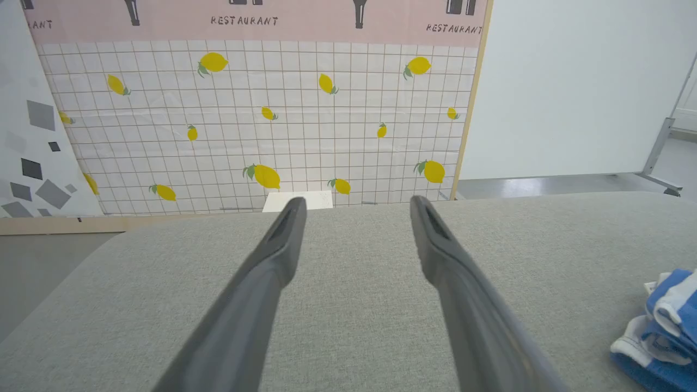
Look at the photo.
Query: Say whether point [73, 261] is located less than 200 cm from the camera that shot this. Return a boolean.
Result: True
Query: What's the depth of point [554, 38] in this frame? Roughly is fine.
Result: About 98 cm
Query: If I'm looking through this camera, how far away is point [588, 19]? Roughly is fine.
Result: About 96 cm
Query: What's the straight distance from point [550, 291] over to point [624, 332]? Roughly is fine.
Result: About 6 cm
Query: Hey, which is nearer the camera, point [550, 291] or point [547, 138]?
Result: Point [550, 291]
Query: 50 cm — is point [150, 332] closer than that to the camera? Return a boolean.
Result: True
